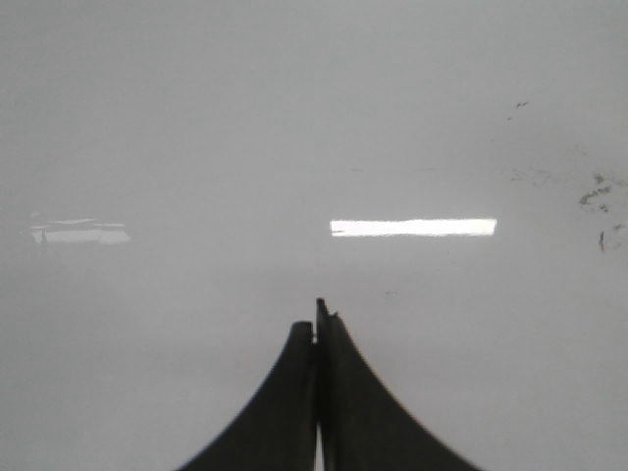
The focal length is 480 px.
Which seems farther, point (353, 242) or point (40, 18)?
point (40, 18)

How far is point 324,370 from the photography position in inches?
3.68

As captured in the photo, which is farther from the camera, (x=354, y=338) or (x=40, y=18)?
(x=40, y=18)

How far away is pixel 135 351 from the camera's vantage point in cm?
40.1

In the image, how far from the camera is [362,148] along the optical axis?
39.1cm

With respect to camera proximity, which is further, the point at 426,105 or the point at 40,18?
the point at 40,18

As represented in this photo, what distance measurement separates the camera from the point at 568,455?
1.144ft

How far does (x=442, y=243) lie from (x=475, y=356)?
0.286 ft

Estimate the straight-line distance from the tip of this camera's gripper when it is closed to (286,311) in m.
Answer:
0.27

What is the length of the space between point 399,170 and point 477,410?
0.622ft

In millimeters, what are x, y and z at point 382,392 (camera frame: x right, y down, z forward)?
(12, 28, 82)

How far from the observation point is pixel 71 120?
16.81 inches

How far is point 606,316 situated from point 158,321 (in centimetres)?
34.5

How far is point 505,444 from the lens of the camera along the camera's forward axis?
13.94 inches

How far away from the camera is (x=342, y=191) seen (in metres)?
0.39

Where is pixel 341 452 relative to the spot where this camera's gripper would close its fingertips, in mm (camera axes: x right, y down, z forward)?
(1, -2, -52)

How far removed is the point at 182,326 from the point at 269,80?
216 millimetres

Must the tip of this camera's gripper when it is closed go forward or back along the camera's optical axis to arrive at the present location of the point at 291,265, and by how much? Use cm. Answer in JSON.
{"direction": "forward", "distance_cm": 27.1}

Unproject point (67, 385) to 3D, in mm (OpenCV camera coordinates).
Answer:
(-205, 135, 410)

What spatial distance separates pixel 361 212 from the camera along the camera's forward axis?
38.5cm

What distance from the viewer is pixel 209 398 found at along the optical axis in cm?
38.6

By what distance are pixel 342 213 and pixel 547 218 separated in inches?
6.07

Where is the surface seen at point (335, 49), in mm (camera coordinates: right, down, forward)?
(20, -145, 403)

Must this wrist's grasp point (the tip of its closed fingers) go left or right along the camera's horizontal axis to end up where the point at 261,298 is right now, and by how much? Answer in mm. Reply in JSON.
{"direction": "left", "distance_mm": 43}

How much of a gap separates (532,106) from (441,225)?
116 mm
